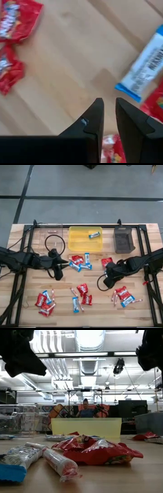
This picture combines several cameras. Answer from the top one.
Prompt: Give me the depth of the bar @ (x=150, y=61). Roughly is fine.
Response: 6 inches from the camera.

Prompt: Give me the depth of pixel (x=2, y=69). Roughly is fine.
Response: 9 inches from the camera.

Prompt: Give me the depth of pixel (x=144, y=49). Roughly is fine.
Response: 6 inches from the camera.

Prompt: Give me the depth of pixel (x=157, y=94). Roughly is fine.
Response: 6 inches from the camera.

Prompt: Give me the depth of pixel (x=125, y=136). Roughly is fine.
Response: 3 inches from the camera.

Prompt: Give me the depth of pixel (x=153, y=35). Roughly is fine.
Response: 6 inches from the camera.

